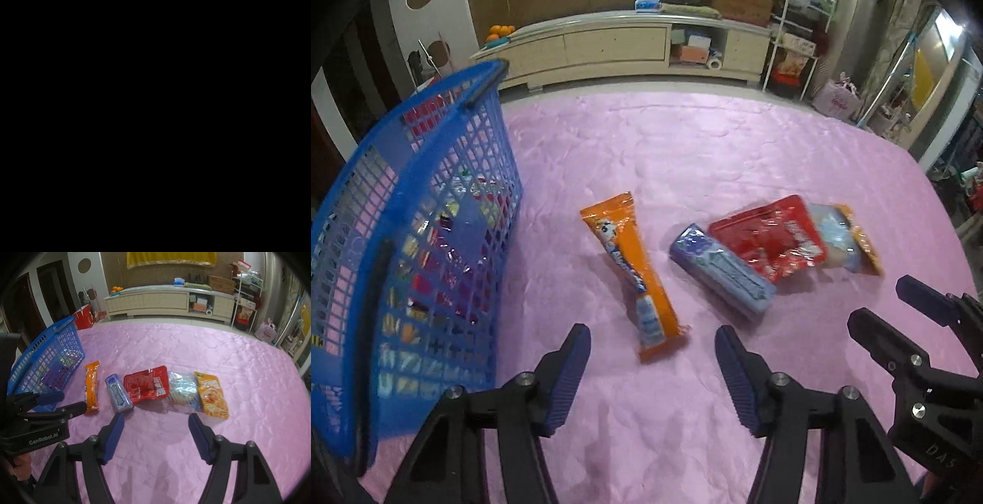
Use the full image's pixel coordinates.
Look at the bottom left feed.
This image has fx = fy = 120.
**Distance from the long cream cabinet at pixel column 167, row 302 to the point at column 204, row 377? [millimetres]**
The long cream cabinet at pixel column 167, row 302 lies at a distance from the point at column 204, row 377 of about 1371 millimetres.

**Need the closer of the orange-yellow pouch at pixel column 213, row 395 and the red bag at pixel column 83, row 317 to the camera.**
The orange-yellow pouch at pixel column 213, row 395 and the red bag at pixel column 83, row 317 differ in depth, and the closer of them is the orange-yellow pouch.

**Order the red pouch at pixel column 147, row 386 and the long cream cabinet at pixel column 167, row 302 by distance to the camera: which is closest?**
Of the two, the red pouch at pixel column 147, row 386 and the long cream cabinet at pixel column 167, row 302, the one nearest the camera is the red pouch.

**Camera distance of the point at column 80, row 419? [millimetres]**
The point at column 80, row 419 is at a depth of 185 millimetres.

**Of the blue-purple pack at pixel column 118, row 396 and the pink quilted cloth at pixel column 194, row 345, which lies nearer to the camera?**
Checking the blue-purple pack at pixel column 118, row 396 against the pink quilted cloth at pixel column 194, row 345, the one with less depth is the blue-purple pack.

**Find the distance between the orange bar pack at pixel column 91, row 389 and the camera. [millimetres]**
The depth of the orange bar pack at pixel column 91, row 389 is 194 millimetres.

**Tell which is farther away: the point at column 170, row 309 or the point at column 93, row 458.**
Between the point at column 170, row 309 and the point at column 93, row 458, the more distant from the lens is the point at column 170, row 309.

**In terms of distance to the camera, which is greater: the point at column 69, row 315 or the point at column 185, row 289?**
Of the two, the point at column 69, row 315 and the point at column 185, row 289, the farther is the point at column 69, row 315.

